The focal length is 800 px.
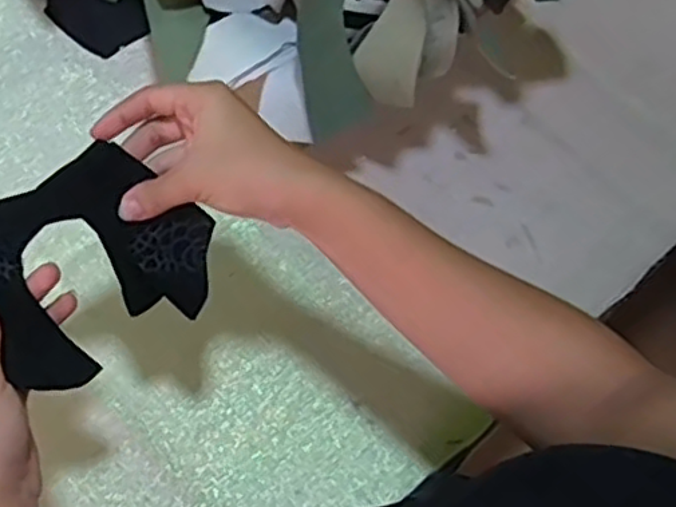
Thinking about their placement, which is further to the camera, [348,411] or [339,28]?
[348,411]

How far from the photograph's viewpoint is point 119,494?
0.585 metres

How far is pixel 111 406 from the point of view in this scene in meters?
0.611

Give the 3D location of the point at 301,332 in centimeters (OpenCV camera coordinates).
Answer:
(-3.0, 6.4, 65.2)

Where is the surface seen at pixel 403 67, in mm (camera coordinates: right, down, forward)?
(45, -131, 578)

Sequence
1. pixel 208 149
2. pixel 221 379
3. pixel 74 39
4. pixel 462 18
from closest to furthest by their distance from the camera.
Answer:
pixel 208 149, pixel 462 18, pixel 221 379, pixel 74 39

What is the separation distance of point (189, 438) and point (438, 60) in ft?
1.102

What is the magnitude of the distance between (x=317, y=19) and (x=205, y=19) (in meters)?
0.100

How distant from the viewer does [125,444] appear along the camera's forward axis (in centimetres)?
60.1

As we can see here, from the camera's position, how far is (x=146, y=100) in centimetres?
44.6

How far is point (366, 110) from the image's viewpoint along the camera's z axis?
0.601 m

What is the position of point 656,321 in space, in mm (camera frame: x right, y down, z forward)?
(520, 114, 1396)

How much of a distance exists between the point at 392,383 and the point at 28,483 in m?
0.324

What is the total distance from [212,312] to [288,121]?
0.164 metres

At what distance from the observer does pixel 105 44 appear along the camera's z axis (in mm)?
721

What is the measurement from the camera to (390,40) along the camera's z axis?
22.67 inches

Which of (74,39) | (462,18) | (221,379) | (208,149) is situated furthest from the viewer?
(74,39)

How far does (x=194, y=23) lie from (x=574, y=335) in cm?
37.0

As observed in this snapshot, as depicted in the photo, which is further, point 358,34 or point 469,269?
point 358,34

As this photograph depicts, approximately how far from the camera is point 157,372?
0.623 m

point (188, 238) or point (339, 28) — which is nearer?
point (188, 238)

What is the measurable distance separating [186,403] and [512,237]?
1.007ft

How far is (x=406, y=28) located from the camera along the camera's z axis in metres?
0.568
